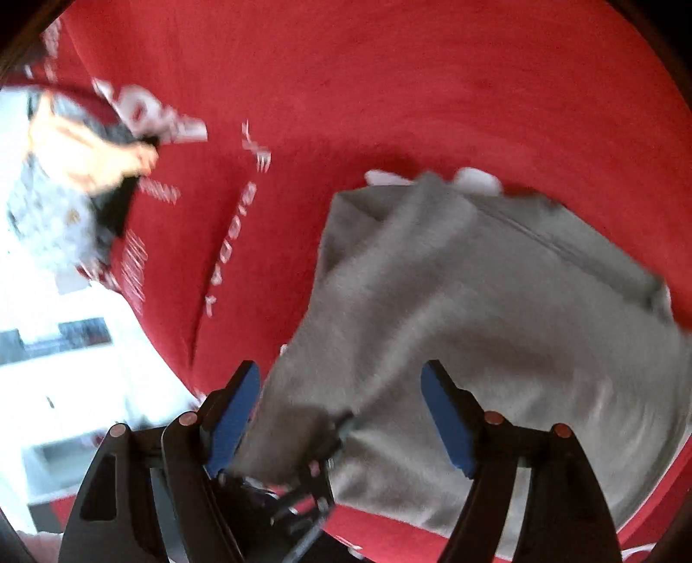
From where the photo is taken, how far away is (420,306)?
0.167 m

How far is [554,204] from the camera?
126 millimetres

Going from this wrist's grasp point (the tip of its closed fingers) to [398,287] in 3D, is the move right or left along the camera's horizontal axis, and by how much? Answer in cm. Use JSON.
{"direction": "right", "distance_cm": 3.8}

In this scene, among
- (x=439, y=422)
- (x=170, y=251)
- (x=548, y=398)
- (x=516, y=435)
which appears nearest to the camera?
(x=516, y=435)

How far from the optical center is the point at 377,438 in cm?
17.0

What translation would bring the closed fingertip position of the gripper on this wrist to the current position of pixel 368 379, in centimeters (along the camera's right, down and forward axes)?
(1.9, 2.1, 4.6)

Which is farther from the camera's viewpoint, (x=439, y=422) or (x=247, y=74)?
(x=247, y=74)

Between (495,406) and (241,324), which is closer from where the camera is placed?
(495,406)

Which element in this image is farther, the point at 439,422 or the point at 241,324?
the point at 241,324

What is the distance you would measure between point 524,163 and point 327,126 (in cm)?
16.8

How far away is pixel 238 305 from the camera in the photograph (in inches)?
12.76

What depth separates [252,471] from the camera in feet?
0.521

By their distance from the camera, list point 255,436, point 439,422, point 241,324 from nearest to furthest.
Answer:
point 439,422
point 255,436
point 241,324

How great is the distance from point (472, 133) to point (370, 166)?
0.115 metres

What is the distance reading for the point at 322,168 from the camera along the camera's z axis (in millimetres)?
257

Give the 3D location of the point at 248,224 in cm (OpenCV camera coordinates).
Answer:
(-11.9, -9.2, 32.3)

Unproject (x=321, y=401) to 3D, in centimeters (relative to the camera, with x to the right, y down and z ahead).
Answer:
(-1.3, 7.7, 18.3)

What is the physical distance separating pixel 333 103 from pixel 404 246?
0.122 meters

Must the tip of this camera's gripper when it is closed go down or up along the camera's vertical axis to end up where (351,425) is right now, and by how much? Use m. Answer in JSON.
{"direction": "down", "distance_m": 0.058}

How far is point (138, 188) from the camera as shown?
50.3 centimetres

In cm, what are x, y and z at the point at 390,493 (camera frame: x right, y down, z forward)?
(3.9, 15.3, 16.2)

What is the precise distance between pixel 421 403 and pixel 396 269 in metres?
0.092

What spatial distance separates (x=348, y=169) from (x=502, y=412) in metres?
0.243

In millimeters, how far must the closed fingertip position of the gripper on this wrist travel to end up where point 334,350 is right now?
59

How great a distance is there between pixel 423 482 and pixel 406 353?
10.1 cm

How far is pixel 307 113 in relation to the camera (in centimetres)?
19.4

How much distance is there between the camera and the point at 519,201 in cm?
13.6
